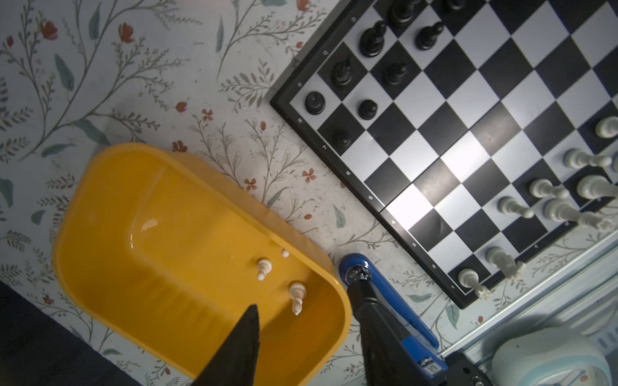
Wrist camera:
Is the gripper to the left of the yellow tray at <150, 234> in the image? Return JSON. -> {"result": false}
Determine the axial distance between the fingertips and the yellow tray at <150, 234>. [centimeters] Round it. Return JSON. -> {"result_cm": 14}
